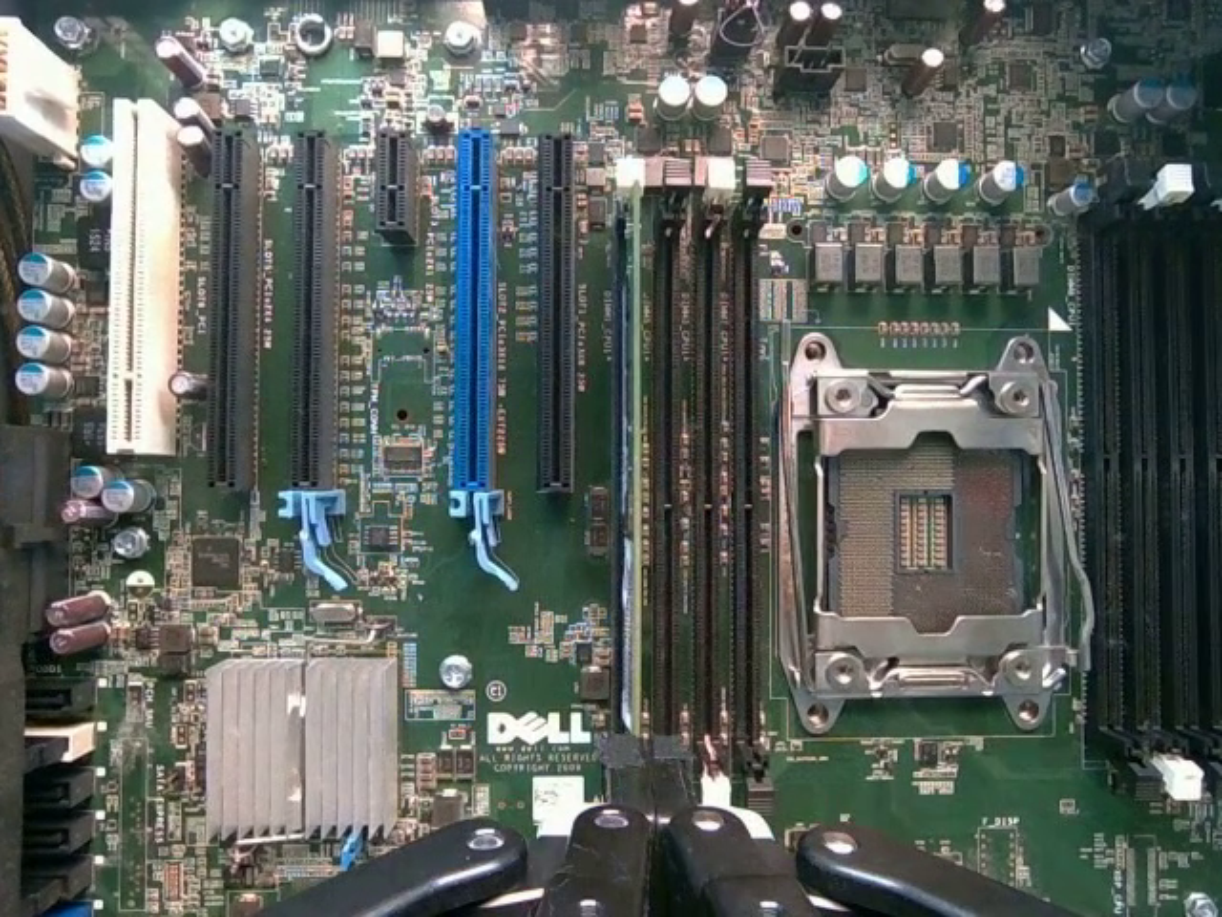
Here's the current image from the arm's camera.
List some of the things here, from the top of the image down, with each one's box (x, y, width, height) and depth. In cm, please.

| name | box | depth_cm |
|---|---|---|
| cylindrical capacitor | [155, 34, 51, 56] | 18.6 |
| cylindrical capacitor | [693, 75, 34, 45] | 19.0 |
| cylindrical capacitor | [655, 75, 36, 45] | 19.0 |
| cylindrical capacitor | [1107, 78, 58, 46] | 19.8 |
| white PCI slot | [107, 99, 76, 358] | 18.2 |
| black PCIe slot | [206, 128, 57, 363] | 18.7 |
| black PCIe slot | [290, 130, 48, 359] | 18.8 |
| black PCIe slot | [537, 134, 40, 359] | 19.0 |
| cylindrical capacitor | [825, 155, 44, 46] | 19.3 |
| cylindrical capacitor | [978, 160, 44, 46] | 19.3 |
| white plastic connector | [1140, 164, 53, 46] | 18.3 |
| cylindrical capacitor | [17, 252, 61, 42] | 18.5 |
| cylindrical capacitor | [17, 288, 57, 43] | 18.4 |
| cylindrical capacitor | [15, 325, 58, 40] | 18.6 |
| cylindrical capacitor | [15, 363, 59, 36] | 18.3 |
| cylindrical capacitor | [99, 480, 58, 34] | 18.4 |
| cylindrical capacitor | [44, 590, 69, 39] | 18.5 |
| cylindrical capacitor | [50, 621, 63, 34] | 18.0 |
| white plastic connector | [1151, 755, 52, 47] | 18.0 |

